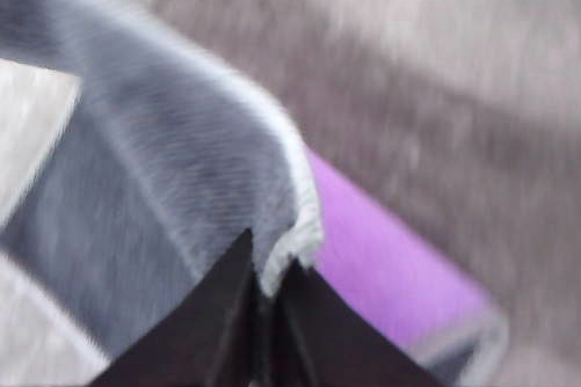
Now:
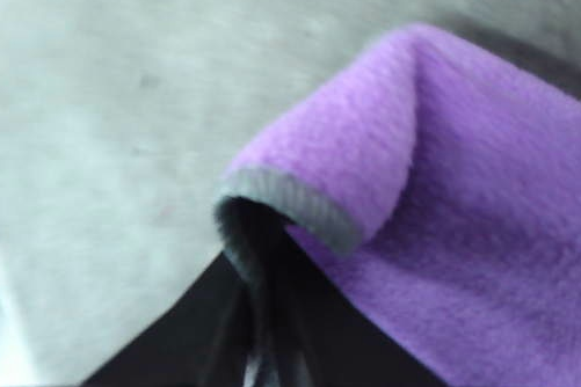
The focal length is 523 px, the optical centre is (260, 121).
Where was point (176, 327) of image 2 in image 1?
on the gripper
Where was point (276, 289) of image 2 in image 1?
on the gripper
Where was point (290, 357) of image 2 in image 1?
on the gripper
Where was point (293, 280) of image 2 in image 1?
on the gripper
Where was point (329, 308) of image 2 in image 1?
on the gripper
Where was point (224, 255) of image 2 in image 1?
on the gripper
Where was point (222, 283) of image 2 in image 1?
on the gripper
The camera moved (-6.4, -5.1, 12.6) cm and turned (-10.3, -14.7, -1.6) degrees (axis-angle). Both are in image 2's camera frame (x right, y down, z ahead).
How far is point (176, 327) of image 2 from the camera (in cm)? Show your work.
In image 1: it moves with the camera, so can't triangulate
Depth ~ 8.1 cm
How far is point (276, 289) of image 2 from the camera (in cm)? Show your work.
In image 1: it moves with the camera, so can't triangulate
Depth ~ 10.2 cm
